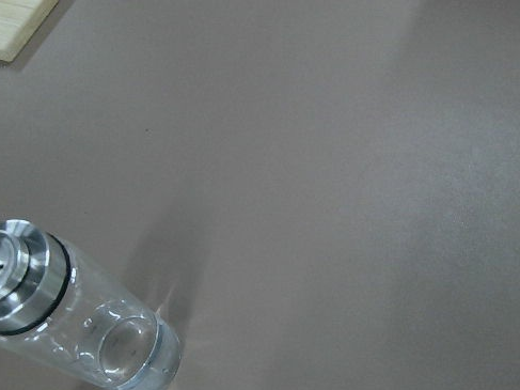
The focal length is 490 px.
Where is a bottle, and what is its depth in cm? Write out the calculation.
Position in the image: (36, 294)
Edge pixels: (10, 350), (66, 241)
Size in pixels = √((66 - 10)² + (350 - 241)²) = 123 px
Actual size ≈ 5.8 cm
Depth = focal length · actual size / size in pixels = 490 · 5.8 / 123 = 23.1 cm
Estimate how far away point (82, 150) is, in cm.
46.6
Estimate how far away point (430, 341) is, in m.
0.33
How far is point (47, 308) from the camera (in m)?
0.23
